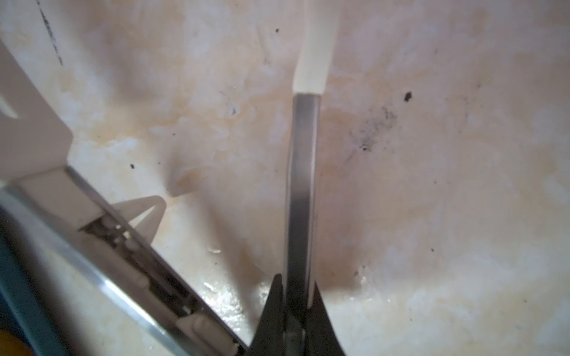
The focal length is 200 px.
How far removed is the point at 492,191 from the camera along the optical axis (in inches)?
3.54

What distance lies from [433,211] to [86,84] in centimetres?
17.5

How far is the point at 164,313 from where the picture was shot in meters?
0.08

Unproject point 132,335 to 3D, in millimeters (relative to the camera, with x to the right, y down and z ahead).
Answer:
(-87, 84, 111)

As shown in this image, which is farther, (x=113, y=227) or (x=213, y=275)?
(x=213, y=275)

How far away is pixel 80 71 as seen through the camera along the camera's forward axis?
96 mm

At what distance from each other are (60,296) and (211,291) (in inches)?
3.39

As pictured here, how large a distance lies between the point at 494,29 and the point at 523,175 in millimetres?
60

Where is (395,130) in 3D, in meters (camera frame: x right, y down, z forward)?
(0.048, -0.018, 0.090)

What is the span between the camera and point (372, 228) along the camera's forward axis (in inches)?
3.76

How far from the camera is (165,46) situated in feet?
0.30

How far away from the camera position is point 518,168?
8.8 centimetres

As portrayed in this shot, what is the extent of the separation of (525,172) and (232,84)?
0.14 metres

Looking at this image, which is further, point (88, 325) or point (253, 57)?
point (88, 325)

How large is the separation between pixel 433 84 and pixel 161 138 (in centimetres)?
12.7

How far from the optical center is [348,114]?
9.0cm

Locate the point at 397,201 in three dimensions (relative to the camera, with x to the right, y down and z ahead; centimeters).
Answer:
(5.1, 1.2, 9.3)

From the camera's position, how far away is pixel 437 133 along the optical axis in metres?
0.09

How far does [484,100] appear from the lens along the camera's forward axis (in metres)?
0.09

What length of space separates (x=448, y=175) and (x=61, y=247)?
5.95 inches
